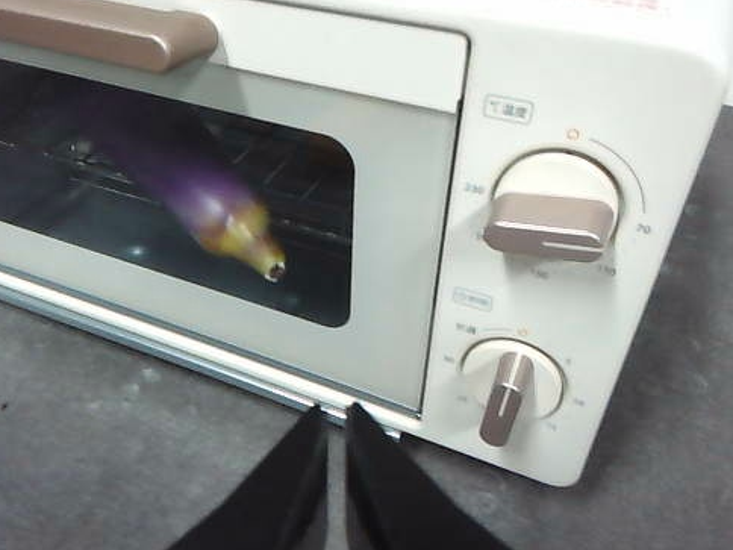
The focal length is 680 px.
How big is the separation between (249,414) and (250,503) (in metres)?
0.253

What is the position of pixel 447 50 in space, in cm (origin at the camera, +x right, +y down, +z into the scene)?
(2.2, -6.2, 18.9)

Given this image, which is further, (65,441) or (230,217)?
(65,441)

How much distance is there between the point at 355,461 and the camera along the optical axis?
0.318 feet

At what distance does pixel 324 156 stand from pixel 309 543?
15.7 cm

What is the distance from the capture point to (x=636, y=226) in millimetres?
199

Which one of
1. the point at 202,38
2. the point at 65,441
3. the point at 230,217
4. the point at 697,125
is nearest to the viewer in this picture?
the point at 697,125

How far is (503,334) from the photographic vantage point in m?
0.240

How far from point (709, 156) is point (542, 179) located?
42.2 cm

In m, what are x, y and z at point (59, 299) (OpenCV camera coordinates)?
(-0.157, 0.012, 0.343)

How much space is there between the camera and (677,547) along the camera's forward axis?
290mm

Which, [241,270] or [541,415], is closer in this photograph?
[541,415]

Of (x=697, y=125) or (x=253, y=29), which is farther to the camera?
(x=253, y=29)

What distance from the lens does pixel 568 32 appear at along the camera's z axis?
17.6 cm

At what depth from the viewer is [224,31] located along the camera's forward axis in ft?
0.692

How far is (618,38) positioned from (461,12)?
4.0cm

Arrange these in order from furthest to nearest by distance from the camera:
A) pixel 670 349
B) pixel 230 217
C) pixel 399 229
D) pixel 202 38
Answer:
pixel 670 349 → pixel 230 217 → pixel 399 229 → pixel 202 38

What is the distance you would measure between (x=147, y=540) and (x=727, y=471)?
10.09 inches

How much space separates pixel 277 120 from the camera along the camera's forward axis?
22.7cm

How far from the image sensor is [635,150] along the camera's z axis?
186mm

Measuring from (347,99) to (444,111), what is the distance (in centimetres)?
3.1

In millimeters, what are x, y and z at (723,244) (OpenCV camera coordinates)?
(232, -20, 459)

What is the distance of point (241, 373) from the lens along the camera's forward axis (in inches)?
12.60
